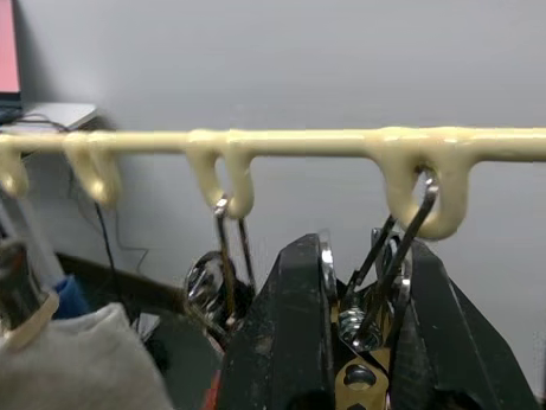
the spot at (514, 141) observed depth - 7.3cm
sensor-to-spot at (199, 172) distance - 9.7cm
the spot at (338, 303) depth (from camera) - 8.7cm
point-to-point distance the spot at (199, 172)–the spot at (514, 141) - 6.0cm
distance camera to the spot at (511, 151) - 7.4cm
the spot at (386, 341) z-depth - 8.4cm
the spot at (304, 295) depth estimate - 7.6cm
